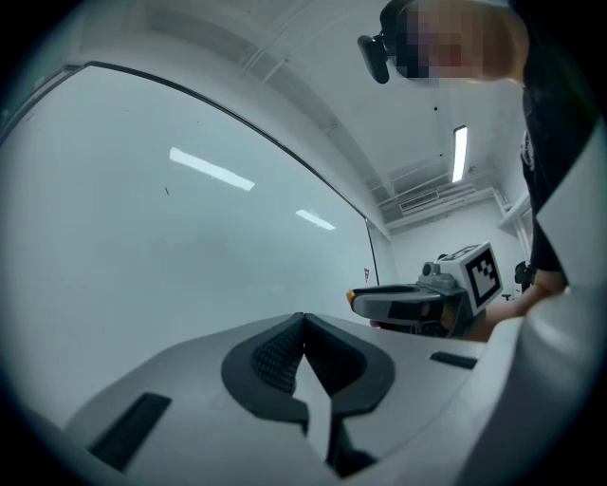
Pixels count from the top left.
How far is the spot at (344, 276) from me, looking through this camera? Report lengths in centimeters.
41.7 centimeters, roughly.
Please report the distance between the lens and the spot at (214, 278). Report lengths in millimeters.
Depth: 168 millimeters.
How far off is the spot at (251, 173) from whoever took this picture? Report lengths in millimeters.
Roughly 259 millimeters.
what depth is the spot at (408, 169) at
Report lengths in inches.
About 93.8 inches from the camera.
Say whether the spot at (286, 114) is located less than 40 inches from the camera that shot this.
no
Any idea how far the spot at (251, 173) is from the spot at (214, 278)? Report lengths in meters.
Somewhere around 0.208 meters.
